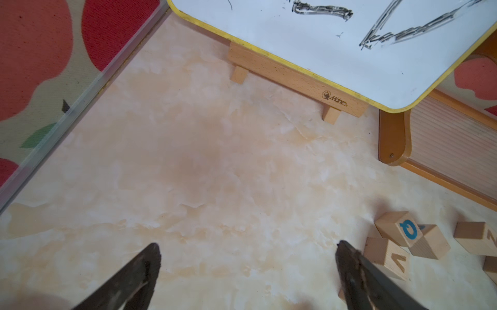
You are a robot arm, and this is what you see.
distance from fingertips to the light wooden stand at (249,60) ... 7.8 inches
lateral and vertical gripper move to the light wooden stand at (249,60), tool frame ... 0.2 inches right / 3.4 inches up
